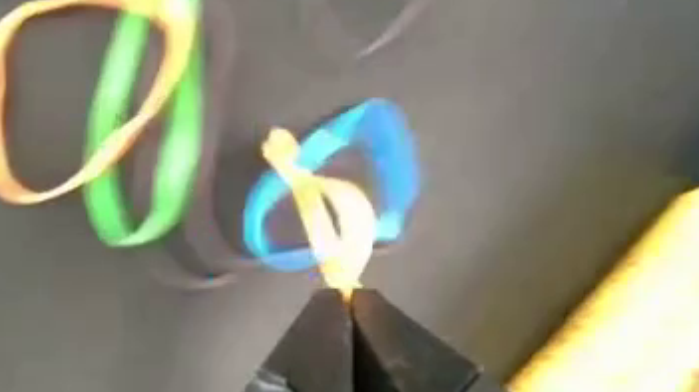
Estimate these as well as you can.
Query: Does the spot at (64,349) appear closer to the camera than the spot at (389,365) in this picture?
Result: no
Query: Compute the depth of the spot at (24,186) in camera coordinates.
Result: 17.9 cm
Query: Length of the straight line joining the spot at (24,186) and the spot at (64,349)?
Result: 5.0 cm
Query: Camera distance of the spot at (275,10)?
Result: 19.3 cm
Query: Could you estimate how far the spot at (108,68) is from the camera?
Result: 18.1 cm
